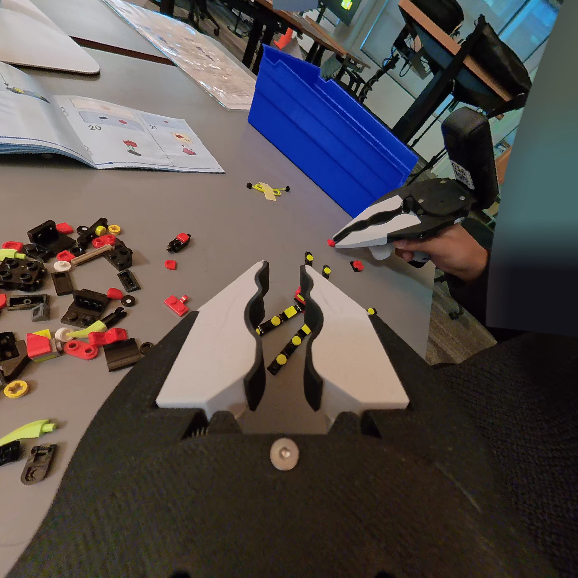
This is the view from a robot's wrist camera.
Prompt: Say how much deeper the open instruction booklet at (109, 134) sits than the spot at (318, 373).
Response: Just about 17 cm.

Prompt: Say how much deeper the blue bin at (328, 131) sits than the spot at (58, 337).
Response: Just about 23 cm.

Prompt: Say how much deeper the spot at (458, 274) sits than the spot at (252, 230).
Response: Just about 8 cm.

Prompt: Measure the open instruction booklet at (109, 134) to the blue bin at (328, 131), straight line.
Response: It's about 28 cm.

Prompt: How far from the camera would you say the spot at (535, 370) is?
Response: Estimated at 22 cm.

Prompt: the spot at (460, 502) vs the spot at (324, 54), which is further away
Response: The spot at (324, 54) is further.

